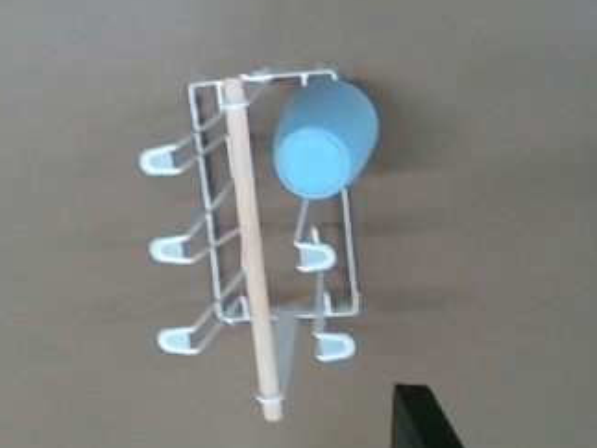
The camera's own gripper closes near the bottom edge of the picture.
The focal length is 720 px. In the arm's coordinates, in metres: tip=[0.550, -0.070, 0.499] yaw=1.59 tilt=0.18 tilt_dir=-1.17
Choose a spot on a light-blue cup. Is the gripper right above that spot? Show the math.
Light-blue cup: pixel (328, 128)
Spot straight below the gripper: (292, 170)
Offset right in the image ≈ 0.024 m
Offset up in the image ≈ 0.029 m
Image right, in the arm's axes = (cos(yaw), sin(yaw)) = (cos(1.59), sin(1.59)) = (-0.019, 1.000)
Image up, in the arm's axes = (-sin(yaw), cos(yaw)) = (-1.000, -0.019)
Move = offset right · image right + offset up · image up = 0.024 · (-0.019, 1.000) + 0.029 · (-1.000, -0.019) = (-0.029, 0.023) m
Target = tip + move = (0.550, -0.070) + (-0.029, 0.023) = (0.521, -0.047) m
Length of the move = √((-0.029)² + 0.023²) = 0.037 m
Lined up (within 0.02 m)? 0.037 ≥ 0.02, so no
